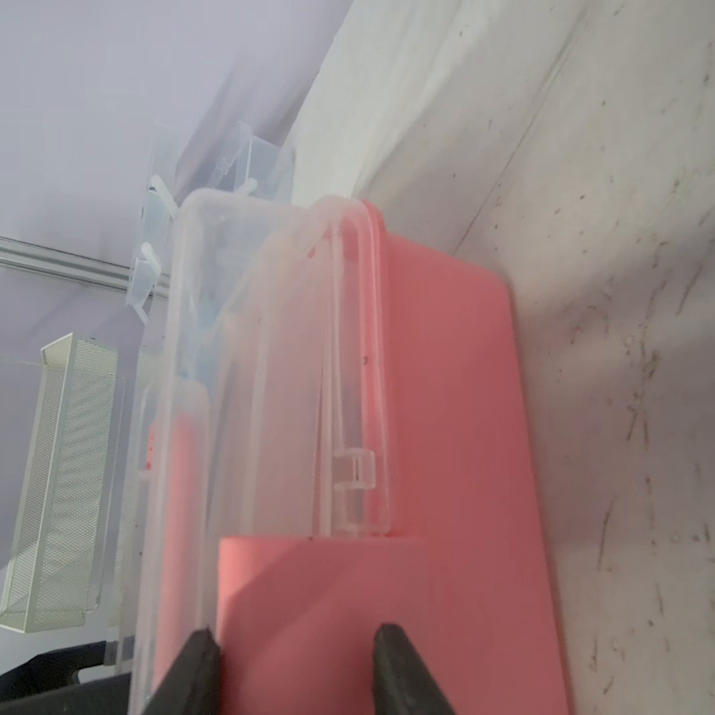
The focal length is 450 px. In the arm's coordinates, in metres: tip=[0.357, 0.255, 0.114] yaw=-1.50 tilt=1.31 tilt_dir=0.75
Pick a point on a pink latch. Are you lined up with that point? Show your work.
Pink latch: pixel (305, 594)
Going straight down, the gripper lands at: (619, 640)
Error right in the image ≈ 0.009 m (as if seen from straight overhead; perspective puts the point's pixel left of the landing spot)
Error up in the image ≈ 0.010 m
Image right, in the arm's axes = (cos(yaw), sin(yaw)) = (cos(-1.50), sin(-1.50)) = (0.071, -0.997)
Image up, in the arm's axes = (-sin(yaw), cos(yaw)) = (0.997, 0.071)
Move = error right × image right + error up × image up = 0.009 × (0.071, -0.997) + 0.010 × (0.997, 0.071) = (0.011, -0.008) m
New position = tip + move = (0.357, 0.255) + (0.011, -0.008) = (0.368, 0.247) m
Length of the move = √(0.011² + (-0.008)²) = 0.014 m
Lined up (within 0.02 m)? 0.014 < 0.02, so yes
